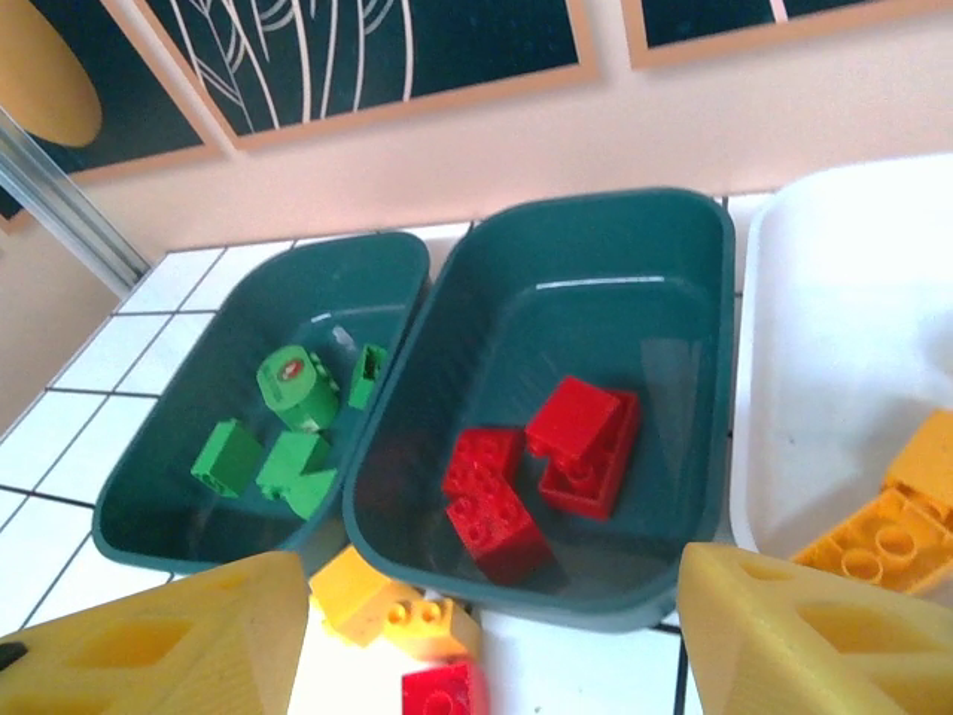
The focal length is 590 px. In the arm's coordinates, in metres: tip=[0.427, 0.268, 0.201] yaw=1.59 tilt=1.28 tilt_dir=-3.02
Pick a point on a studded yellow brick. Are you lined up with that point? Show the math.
Studded yellow brick: at (920, 468)
Going straight down, the gripper lands: below the image
Offset right in the image: about 0.126 m
Offset up in the image: about 0.090 m
Image right, in the arm's axes = (cos(yaw), sin(yaw)) = (cos(1.59), sin(1.59)) = (-0.019, 1.000)
Image up, in the arm's axes = (-sin(yaw), cos(yaw)) = (-1.000, -0.019)
Move = offset right * image right + offset up * image up = 0.126 * (-0.019, 1.000) + 0.090 * (-1.000, -0.019) = (-0.092, 0.124) m
Goal = tip + move = (0.427, 0.268) + (-0.092, 0.124) = (0.335, 0.392) m
Length of the move = sqrt((-0.092)^2 + 0.124^2) = 0.154 m
Lined up (within 0.02 m)? 0.154 >= 0.02, so no
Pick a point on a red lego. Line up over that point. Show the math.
Red lego: at (454, 688)
Going straight down, the gripper lands: below the image
Offset right in the image: about -0.070 m
Offset up in the image: about 0.038 m
Image right, in the arm's axes = (cos(yaw), sin(yaw)) = (cos(1.59), sin(1.59)) = (-0.019, 1.000)
Image up, in the arm's axes = (-sin(yaw), cos(yaw)) = (-1.000, -0.019)
Move = offset right * image right + offset up * image up = -0.070 * (-0.019, 1.000) + 0.038 * (-1.000, -0.019) = (-0.037, -0.071) m
Goal = tip + move = (0.427, 0.268) + (-0.037, -0.071) = (0.390, 0.197) m
Length of the move = sqrt((-0.037)^2 + (-0.071)^2) = 0.080 m
Lined up already (within 0.02 m)? 0.080 >= 0.02, so no
